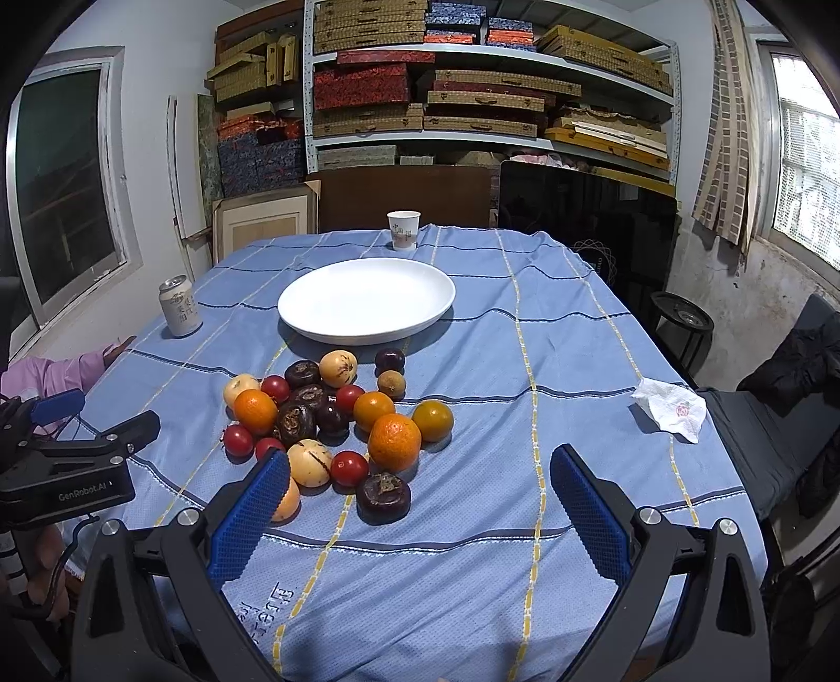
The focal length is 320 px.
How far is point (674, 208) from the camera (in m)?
1.168
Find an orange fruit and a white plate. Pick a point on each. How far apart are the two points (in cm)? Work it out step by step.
Orange fruit: at (395, 439), depth ~ 24.0 cm
White plate: at (363, 301), depth ~ 48.9 cm
Offset in the image plane ~ 16.4 cm
Depth offset = 48.9 - 24.0 = 24.9 cm
Straight-line distance = sqrt(offset in the image plane**2 + depth offset**2) = sqrt(16.4**2 + 24.9**2) = 29.8 cm
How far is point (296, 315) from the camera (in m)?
0.444
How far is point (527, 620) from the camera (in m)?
0.145
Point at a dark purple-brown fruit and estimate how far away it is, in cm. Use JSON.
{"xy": [383, 498], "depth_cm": 21.9}
